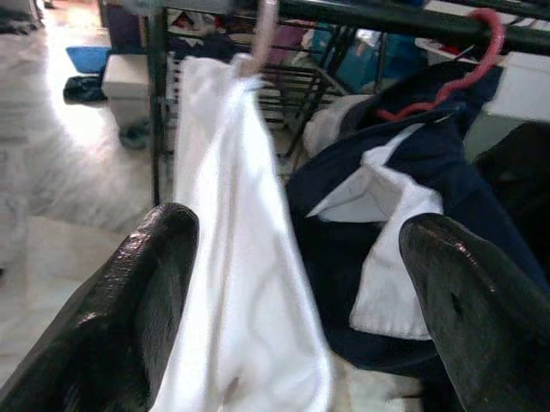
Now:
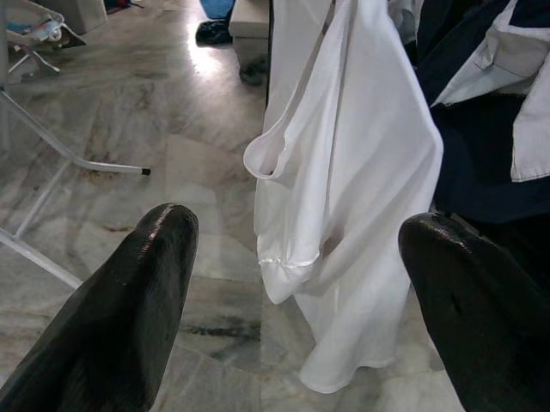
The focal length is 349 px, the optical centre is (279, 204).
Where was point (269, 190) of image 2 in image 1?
hidden
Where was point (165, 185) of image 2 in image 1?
[26, 288]
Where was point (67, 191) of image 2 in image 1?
out of view
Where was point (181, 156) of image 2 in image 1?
[49, 245]
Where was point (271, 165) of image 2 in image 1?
hidden
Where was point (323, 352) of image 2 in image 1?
out of view
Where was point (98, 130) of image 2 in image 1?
out of view
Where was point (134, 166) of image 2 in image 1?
out of view
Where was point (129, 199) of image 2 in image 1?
out of view
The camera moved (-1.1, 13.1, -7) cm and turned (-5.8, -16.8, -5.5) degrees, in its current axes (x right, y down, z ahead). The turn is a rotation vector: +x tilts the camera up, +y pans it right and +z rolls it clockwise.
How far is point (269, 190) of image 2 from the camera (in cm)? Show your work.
Same point in image 1: hidden, so can't triangulate
Estimated depth ≈ 53.4 cm
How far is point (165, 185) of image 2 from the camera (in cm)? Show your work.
Same point in image 1: (26, 288)
Lens distortion: small
Corrected for the turn = (26, 288) rotated by (5.8, 16.8, 5.5) degrees = (156, 226)
Shift in y = 226 − 185 = 41 px
Pixels from centre = 226 − 204 = 22 px
Depth = (focal length × move down − pixels from centre × move ahead) ÷ shift = (349 × 13.1 − 22 × (-7)) ÷ 41 = (4571.9 − (-154)) ÷ 41 = 4725.9 ÷ 41 = 115.3 cm
